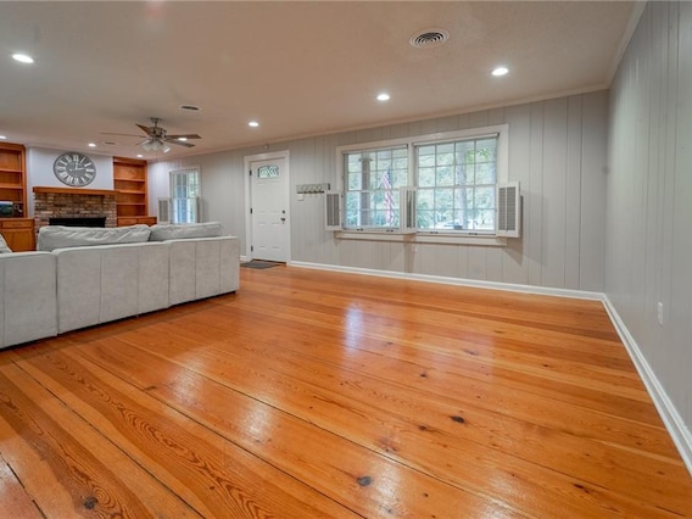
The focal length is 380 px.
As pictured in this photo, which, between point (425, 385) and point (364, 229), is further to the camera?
point (364, 229)

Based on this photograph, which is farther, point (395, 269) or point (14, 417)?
point (395, 269)

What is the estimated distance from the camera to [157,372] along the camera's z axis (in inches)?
93.7

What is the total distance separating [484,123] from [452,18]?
7.85ft

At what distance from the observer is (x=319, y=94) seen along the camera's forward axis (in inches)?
175

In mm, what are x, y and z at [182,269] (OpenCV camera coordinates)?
(-1733, 109, 3983)

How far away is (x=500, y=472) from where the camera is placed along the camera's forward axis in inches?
58.8

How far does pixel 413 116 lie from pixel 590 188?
2.38 metres

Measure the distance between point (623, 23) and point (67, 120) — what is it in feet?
21.7

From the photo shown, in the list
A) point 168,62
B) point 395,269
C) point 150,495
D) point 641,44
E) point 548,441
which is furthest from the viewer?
point 395,269

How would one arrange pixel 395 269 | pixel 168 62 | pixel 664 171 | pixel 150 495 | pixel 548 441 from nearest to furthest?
pixel 150 495, pixel 548 441, pixel 664 171, pixel 168 62, pixel 395 269

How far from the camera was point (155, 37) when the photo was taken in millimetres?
2963

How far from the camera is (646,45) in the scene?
2524 mm

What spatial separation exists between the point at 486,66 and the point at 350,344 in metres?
2.88

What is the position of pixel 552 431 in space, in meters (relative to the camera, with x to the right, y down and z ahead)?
(0.94, 0.79, 1.78)

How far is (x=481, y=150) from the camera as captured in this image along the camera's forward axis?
16.6 ft

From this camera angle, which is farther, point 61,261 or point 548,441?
point 61,261

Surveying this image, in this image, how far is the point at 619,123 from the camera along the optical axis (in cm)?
344

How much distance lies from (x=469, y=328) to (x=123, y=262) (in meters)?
3.15

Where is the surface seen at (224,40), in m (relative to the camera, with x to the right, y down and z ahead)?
(-0.97, -1.75, 3.03)

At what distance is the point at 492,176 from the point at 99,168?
8.23m

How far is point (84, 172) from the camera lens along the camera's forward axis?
820 cm

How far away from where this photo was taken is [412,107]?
16.5ft
